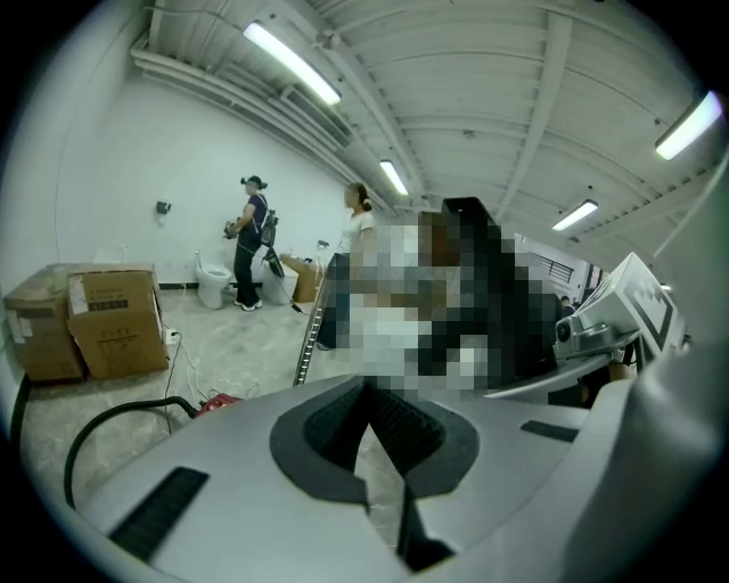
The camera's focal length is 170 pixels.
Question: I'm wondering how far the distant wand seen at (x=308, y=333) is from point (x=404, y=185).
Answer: 11.1 ft

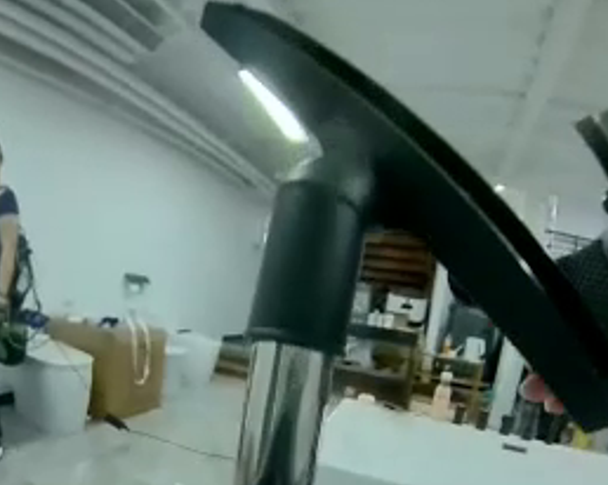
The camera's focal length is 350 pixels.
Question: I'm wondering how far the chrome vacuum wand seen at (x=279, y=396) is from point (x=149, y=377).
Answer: 8.5 ft

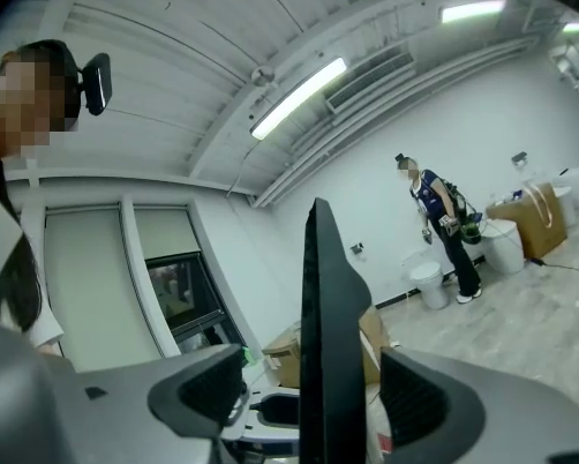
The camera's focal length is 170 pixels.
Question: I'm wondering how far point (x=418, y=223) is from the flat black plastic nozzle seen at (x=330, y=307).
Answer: 8.4 ft

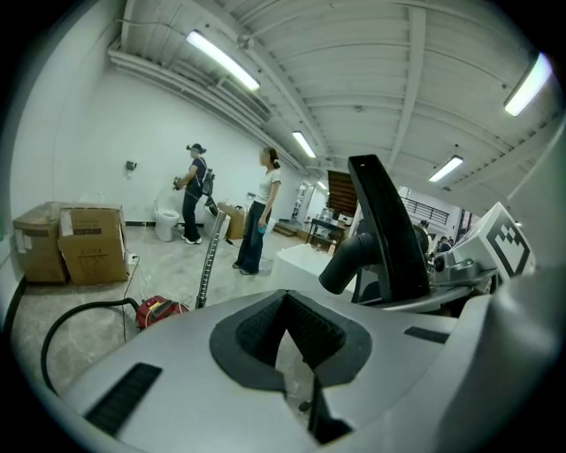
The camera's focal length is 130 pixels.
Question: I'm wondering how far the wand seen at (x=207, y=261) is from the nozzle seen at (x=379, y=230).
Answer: 1.7 ft

